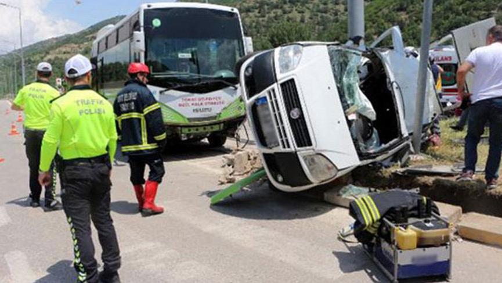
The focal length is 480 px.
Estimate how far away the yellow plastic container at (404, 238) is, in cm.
363.3
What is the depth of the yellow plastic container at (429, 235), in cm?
369.3
